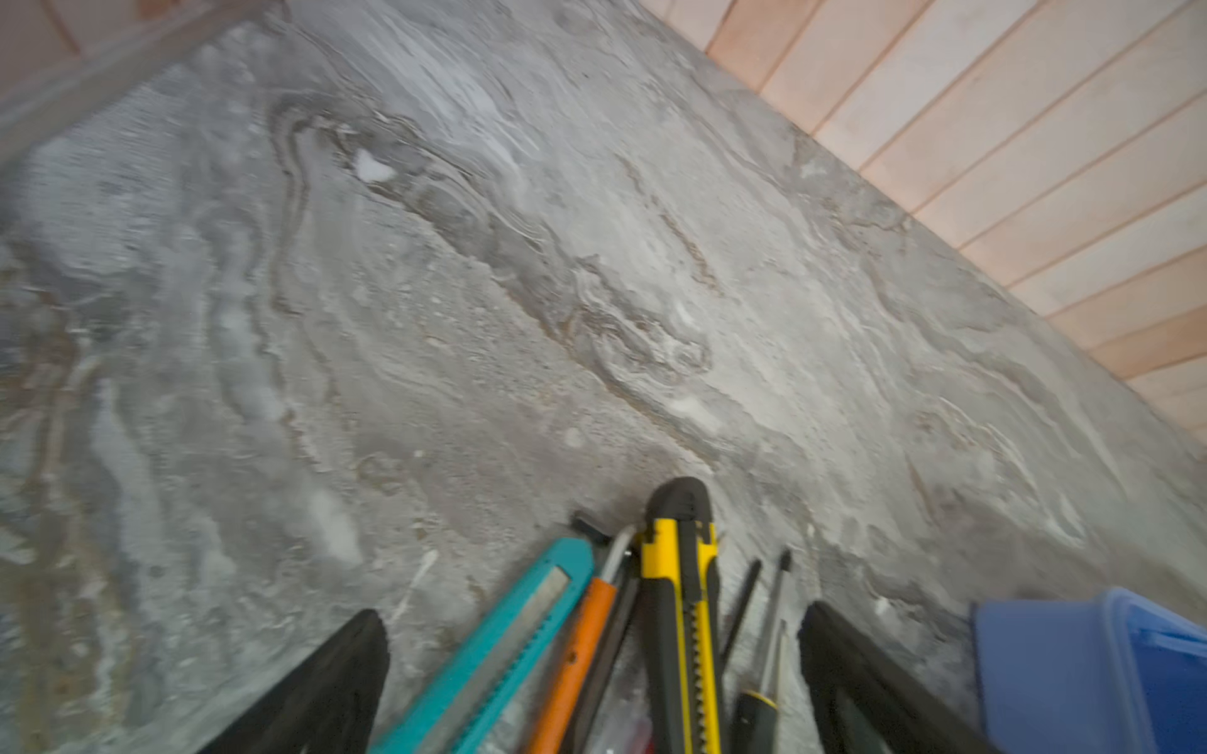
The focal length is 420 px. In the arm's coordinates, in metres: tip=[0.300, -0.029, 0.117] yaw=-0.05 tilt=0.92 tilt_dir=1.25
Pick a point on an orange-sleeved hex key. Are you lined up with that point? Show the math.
Orange-sleeved hex key: pixel (601, 590)
Spot straight below the gripper: (506, 609)
Error right in the image ≈ 0.041 m
Error up in the image ≈ 0.007 m
Image right, in the arm's axes = (cos(yaw), sin(yaw)) = (cos(-0.05), sin(-0.05)) = (0.999, -0.050)
Image up, in the arm's axes = (-sin(yaw), cos(yaw)) = (0.050, 0.999)
Move = error right × image right + error up × image up = 0.041 × (0.999, -0.050) + 0.007 × (0.050, 0.999) = (0.041, 0.005) m
Target = tip + move = (0.300, -0.029) + (0.041, 0.005) = (0.341, -0.024) m
Distance to move = √(0.041² + 0.005²) = 0.041 m
Lined up (within 0.02 m)? 0.041 ≥ 0.02, so no
